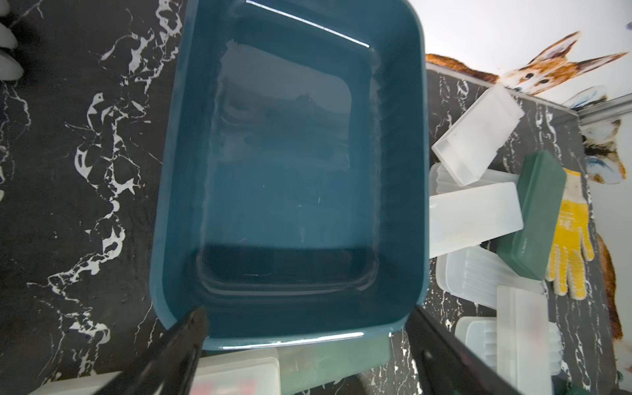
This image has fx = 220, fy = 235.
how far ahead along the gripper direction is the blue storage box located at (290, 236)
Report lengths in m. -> ~0.145 m
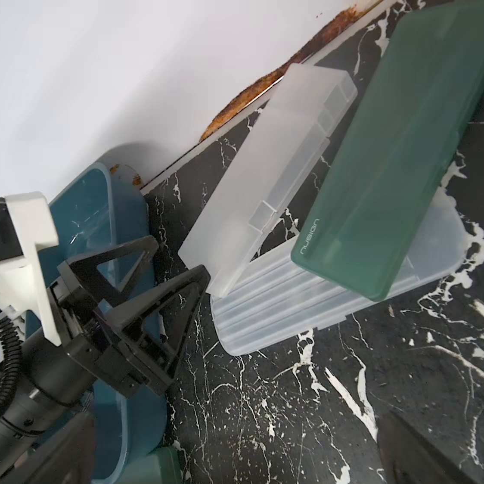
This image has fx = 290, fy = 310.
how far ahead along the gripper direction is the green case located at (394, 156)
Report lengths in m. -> ~0.141 m
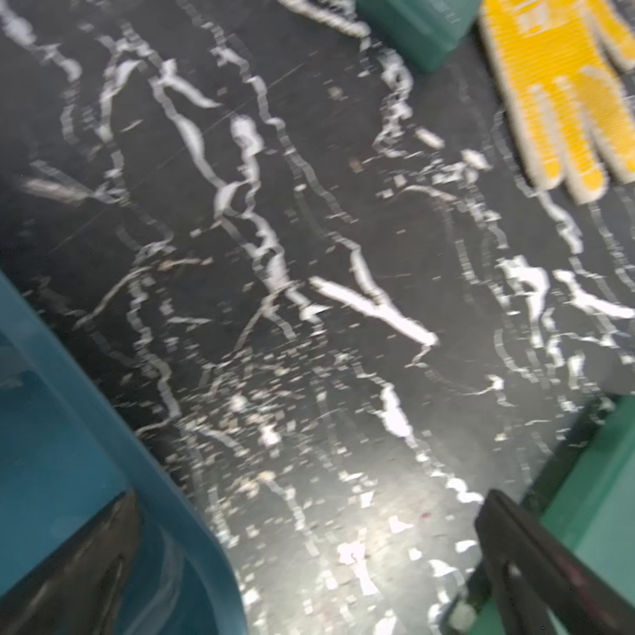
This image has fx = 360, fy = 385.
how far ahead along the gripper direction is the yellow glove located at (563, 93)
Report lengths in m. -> ~0.224 m
